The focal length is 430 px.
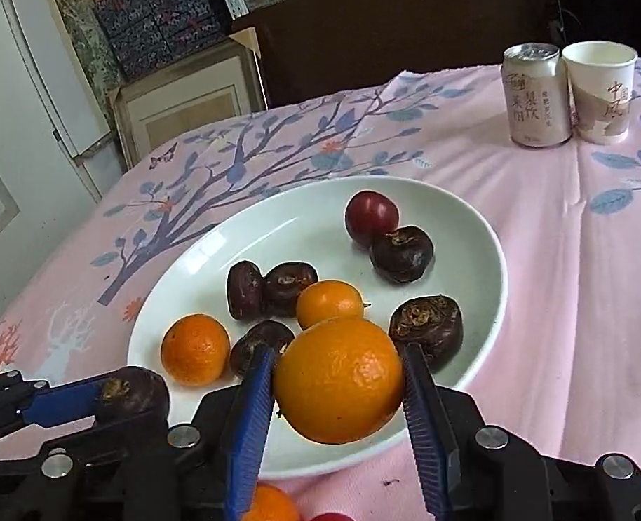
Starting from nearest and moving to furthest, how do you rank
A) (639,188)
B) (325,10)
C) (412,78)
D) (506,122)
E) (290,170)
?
(639,188), (506,122), (290,170), (412,78), (325,10)

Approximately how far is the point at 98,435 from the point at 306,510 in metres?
0.11

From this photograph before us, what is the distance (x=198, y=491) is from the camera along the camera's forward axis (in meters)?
0.07

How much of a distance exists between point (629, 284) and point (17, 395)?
34.0 cm

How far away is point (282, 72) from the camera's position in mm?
1211

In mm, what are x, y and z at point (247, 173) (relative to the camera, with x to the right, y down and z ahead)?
(-92, -109, 531)

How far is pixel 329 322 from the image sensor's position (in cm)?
11.6

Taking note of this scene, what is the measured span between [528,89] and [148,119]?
1375mm

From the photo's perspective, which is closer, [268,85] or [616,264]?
[616,264]

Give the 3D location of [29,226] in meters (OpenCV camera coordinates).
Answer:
(-0.983, -0.107, 1.217)

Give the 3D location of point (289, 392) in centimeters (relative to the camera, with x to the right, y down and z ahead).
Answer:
(-0.8, 3.3, 10.6)

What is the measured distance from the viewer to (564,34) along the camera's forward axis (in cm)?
82.4

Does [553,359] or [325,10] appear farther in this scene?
[325,10]

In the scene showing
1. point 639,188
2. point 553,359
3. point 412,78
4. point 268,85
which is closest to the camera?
point 553,359

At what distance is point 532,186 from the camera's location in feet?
1.07

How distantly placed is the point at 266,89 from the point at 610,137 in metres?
1.10

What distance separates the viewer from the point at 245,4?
116.6 centimetres

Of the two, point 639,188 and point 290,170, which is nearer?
point 639,188

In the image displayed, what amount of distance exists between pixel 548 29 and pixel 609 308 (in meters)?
1.01

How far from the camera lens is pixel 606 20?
74.7 cm

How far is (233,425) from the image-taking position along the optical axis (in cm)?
8.4

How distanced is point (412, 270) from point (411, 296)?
1.7 centimetres

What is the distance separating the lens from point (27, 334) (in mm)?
412
